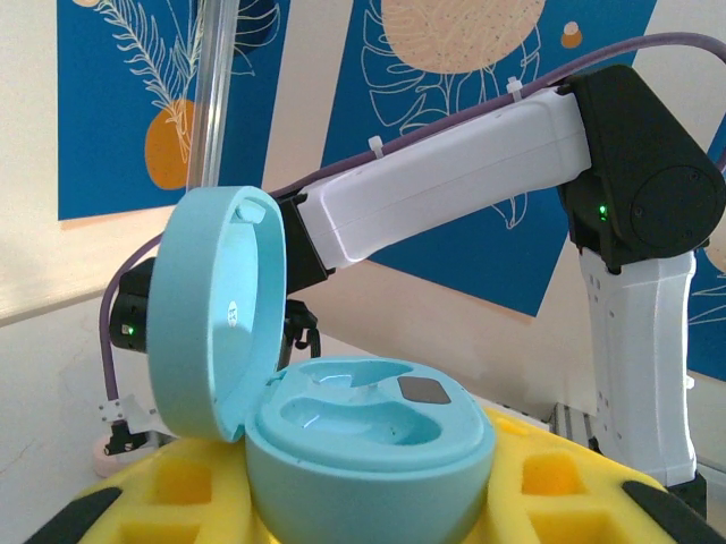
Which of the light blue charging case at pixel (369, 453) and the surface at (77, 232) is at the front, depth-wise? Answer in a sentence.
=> Comparing the light blue charging case at pixel (369, 453) and the surface at (77, 232), the smaller distance from the camera belongs to the light blue charging case at pixel (369, 453).
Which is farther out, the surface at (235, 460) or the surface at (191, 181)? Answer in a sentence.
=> Measured from the camera, the farther of the surface at (235, 460) and the surface at (191, 181) is the surface at (191, 181).
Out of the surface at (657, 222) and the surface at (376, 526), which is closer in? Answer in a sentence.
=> Between the surface at (657, 222) and the surface at (376, 526), the one that comes first in depth is the surface at (376, 526).
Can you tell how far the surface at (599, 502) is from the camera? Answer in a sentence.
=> The depth of the surface at (599, 502) is 6.2 centimetres.
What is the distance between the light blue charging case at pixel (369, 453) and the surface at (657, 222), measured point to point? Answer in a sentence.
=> The segment joining the light blue charging case at pixel (369, 453) and the surface at (657, 222) has a length of 26.9 centimetres.
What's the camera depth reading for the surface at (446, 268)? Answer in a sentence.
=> Seen from the camera, the surface at (446, 268) lies at a depth of 73.6 centimetres.
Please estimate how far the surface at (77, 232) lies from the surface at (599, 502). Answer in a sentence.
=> The distance of the surface at (77, 232) from the surface at (599, 502) is about 76.4 centimetres.
